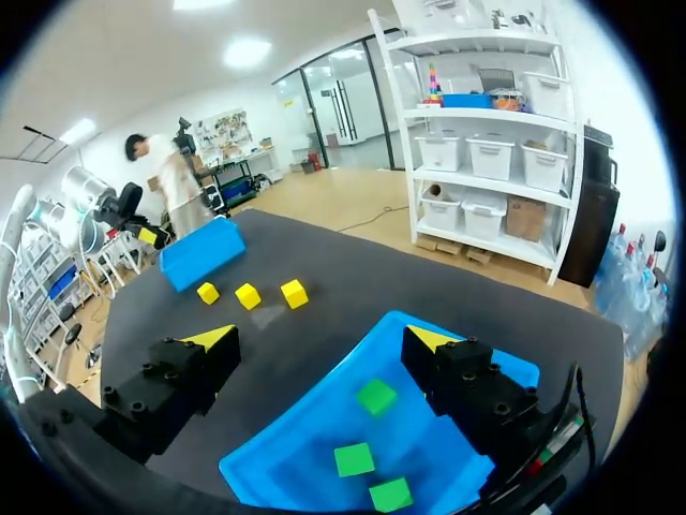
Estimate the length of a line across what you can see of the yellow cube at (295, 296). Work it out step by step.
Actual size ≈ 4.1 cm
Edge pixels: (289, 282), (300, 305)
Apparent size = √((300 - 289)² + (305 - 282)²) = 25 px
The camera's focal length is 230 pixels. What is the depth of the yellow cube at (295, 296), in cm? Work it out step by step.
Distance from the camera = focal length × actual size / apparent size = 230 × 4.1 / 25 = 37.7 cm
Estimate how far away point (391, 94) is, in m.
2.565
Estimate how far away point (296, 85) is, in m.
3.412
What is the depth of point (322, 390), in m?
0.165
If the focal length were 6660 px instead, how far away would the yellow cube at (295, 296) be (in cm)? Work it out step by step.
Distance from the camera = focal length × actual size / apparent size = 6660 × 4.1 / 25 = 1092.2 cm
